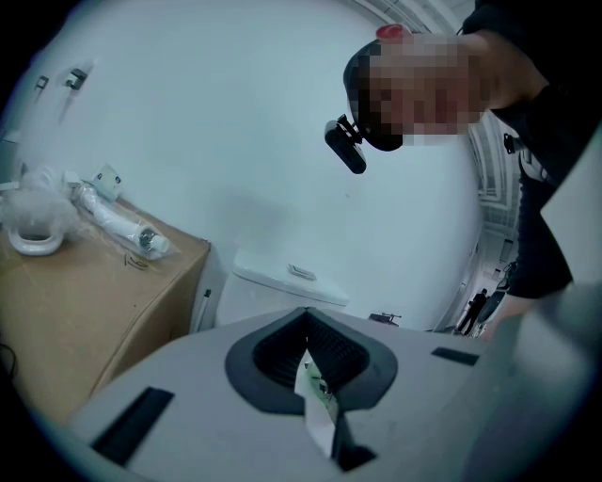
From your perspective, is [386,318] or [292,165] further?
[386,318]

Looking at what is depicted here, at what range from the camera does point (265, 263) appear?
1.171 feet

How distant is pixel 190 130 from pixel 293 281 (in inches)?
23.07

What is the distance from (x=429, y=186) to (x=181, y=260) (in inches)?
50.48

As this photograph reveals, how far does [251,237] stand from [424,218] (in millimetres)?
1035

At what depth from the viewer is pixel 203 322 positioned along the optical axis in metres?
0.48

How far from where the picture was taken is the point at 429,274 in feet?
3.20

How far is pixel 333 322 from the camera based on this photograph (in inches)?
3.31

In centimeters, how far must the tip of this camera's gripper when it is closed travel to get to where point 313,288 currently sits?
26.5

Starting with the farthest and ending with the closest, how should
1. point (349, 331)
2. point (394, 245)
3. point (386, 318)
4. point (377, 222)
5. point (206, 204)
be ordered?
point (386, 318)
point (394, 245)
point (377, 222)
point (206, 204)
point (349, 331)

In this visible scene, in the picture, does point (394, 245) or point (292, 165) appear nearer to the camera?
point (292, 165)

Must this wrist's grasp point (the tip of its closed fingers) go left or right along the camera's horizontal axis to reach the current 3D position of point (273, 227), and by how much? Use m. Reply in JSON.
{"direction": "left", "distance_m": 0.113}

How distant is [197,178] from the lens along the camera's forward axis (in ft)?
1.23

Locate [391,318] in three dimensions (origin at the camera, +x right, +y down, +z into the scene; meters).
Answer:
(0.619, 0.553, 0.820)

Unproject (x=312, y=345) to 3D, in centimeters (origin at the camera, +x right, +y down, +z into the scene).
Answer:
(0.7, 8.1, 9.4)

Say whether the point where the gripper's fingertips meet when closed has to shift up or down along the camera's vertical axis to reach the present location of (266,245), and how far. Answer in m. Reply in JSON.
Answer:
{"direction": "up", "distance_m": 0.033}

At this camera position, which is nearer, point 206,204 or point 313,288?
point 313,288

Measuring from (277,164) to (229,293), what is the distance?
1.375 ft

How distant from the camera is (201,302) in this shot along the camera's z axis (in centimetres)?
46.0

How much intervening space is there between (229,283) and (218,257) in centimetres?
21.4

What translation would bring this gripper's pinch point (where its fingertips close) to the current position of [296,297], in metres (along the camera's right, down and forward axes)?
(-0.024, 0.092, 0.232)

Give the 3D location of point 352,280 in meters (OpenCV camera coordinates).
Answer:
(0.243, 0.201, 0.666)

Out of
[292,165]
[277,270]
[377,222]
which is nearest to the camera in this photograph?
[277,270]

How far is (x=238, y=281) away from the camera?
29.2 cm

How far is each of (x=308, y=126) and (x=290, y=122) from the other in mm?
68

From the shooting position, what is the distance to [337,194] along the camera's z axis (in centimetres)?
53.8

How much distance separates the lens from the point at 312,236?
21.58 inches
